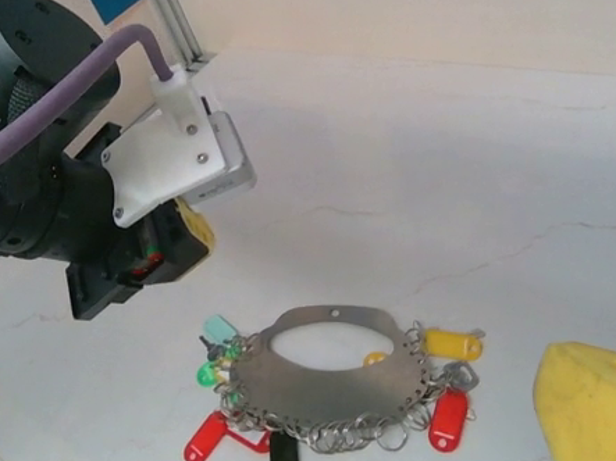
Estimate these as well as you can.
Give the along-axis distance from the fingertip plane to the red key seen at [451, 410]. Measure in mm. Answer: 218
Still short of the yellow key seen at [442, 343] after the jaws advance 470 mm straight ahead? True or false? Answer: False
Is the target, the red key seen at [451, 410], left or right of where the fingers are? Answer: right
From the jaws, how far left or right is the yellow key seen at [442, 343] in mm? Use signs: + is right. Answer: 151
Need the left-right offset of the red-headed key seen at [213, 428] wrt the fingertips. Measure in mm. Use signs: + is right. Answer: -40
